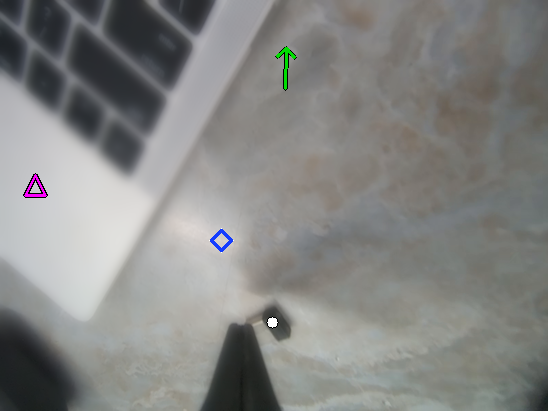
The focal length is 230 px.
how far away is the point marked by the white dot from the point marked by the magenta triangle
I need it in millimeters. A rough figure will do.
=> 131 mm
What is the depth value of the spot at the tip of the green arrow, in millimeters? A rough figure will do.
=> 80 mm
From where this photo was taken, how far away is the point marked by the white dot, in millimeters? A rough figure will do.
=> 112 mm
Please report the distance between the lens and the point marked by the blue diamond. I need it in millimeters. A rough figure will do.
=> 105 mm
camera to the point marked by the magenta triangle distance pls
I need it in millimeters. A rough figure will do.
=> 98 mm
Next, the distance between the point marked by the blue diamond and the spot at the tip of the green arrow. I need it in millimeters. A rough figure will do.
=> 76 mm
